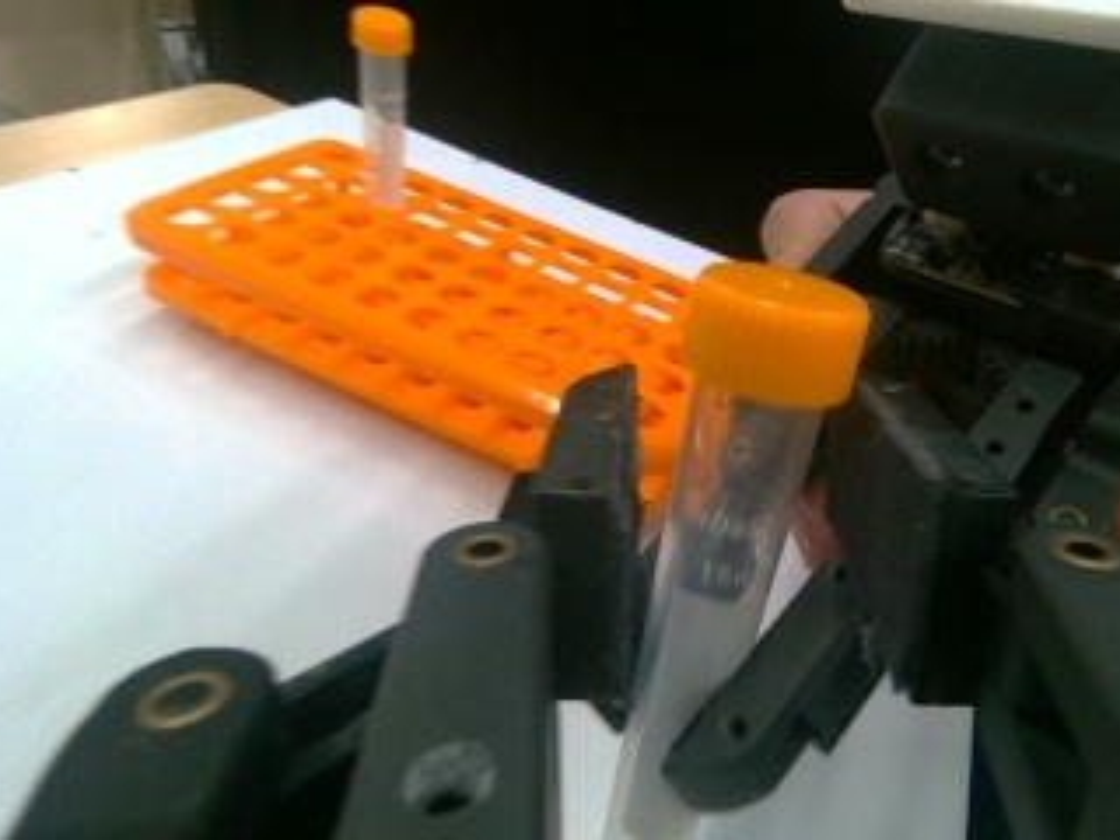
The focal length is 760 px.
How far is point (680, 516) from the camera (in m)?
0.10
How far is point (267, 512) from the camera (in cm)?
26.3
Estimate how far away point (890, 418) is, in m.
0.09
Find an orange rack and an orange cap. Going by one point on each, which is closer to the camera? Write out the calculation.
Orange rack: pixel (442, 306), depth ~ 29.6 cm
Orange cap: pixel (778, 323), depth ~ 8.5 cm
Comparison: 8.5 < 29.6
Closer: orange cap
